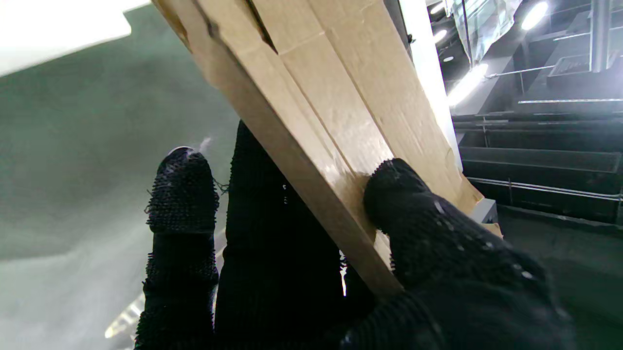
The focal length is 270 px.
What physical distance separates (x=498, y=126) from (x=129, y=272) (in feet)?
12.373

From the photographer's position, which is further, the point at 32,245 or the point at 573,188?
the point at 573,188

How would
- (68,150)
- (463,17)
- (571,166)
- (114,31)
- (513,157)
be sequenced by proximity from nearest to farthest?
(68,150), (114,31), (463,17), (571,166), (513,157)

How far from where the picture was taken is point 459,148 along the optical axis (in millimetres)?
2855

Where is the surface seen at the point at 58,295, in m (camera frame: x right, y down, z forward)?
(-0.414, 0.197, 0.438)

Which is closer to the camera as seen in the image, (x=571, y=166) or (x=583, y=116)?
(x=571, y=166)

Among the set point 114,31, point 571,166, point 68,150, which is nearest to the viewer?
point 68,150

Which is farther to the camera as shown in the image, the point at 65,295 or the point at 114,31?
the point at 114,31

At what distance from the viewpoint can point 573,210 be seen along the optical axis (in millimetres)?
2114

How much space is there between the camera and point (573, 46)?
11.170 ft

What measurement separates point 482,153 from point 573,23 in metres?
2.938

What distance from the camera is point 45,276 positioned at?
1.393 feet

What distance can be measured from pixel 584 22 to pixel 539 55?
566 millimetres

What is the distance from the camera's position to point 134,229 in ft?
1.666

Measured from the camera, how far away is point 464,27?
6.092 feet

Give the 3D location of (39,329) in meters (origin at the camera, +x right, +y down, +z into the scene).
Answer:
(-0.435, 0.248, 0.425)

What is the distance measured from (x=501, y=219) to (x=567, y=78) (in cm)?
207.6

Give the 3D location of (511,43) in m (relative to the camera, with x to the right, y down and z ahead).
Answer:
(3.179, -2.083, 4.048)

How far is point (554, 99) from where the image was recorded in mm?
2978

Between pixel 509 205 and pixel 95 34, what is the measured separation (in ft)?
10.410

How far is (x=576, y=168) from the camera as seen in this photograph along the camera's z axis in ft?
6.558

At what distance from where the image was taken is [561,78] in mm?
3121

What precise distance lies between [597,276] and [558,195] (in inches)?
25.55
